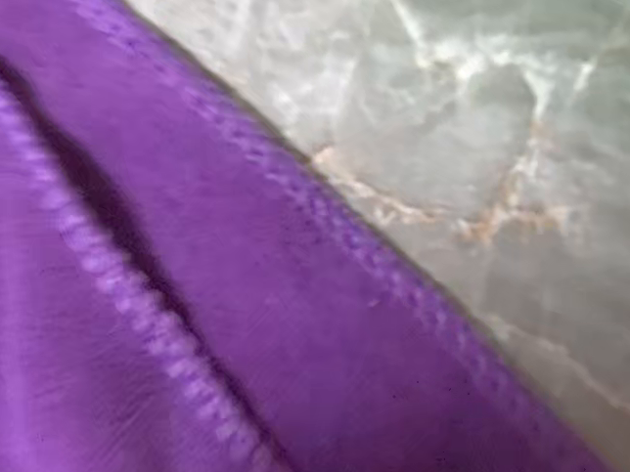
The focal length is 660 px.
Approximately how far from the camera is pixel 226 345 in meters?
0.118

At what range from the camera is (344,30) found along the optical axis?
0.120 m

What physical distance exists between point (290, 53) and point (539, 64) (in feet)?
0.136

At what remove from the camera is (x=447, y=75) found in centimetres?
11.8

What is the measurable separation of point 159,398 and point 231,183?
0.039 m

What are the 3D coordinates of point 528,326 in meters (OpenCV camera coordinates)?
(0.034, 0.014, 0.115)

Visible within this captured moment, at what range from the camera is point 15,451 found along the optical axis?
0.384ft

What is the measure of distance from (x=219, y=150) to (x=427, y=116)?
36mm

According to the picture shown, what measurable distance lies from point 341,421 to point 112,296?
4.6 cm

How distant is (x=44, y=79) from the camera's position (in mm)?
124

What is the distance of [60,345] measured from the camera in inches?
4.62

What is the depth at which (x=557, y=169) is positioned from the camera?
116mm

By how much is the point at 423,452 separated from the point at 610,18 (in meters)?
0.072

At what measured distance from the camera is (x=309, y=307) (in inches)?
4.58

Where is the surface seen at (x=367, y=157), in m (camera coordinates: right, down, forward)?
(0.008, -0.013, 0.119)

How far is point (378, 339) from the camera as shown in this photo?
11.5 centimetres

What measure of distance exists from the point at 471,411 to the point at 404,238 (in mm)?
29

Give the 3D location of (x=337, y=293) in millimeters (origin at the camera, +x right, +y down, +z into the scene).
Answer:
(3, 9, 116)
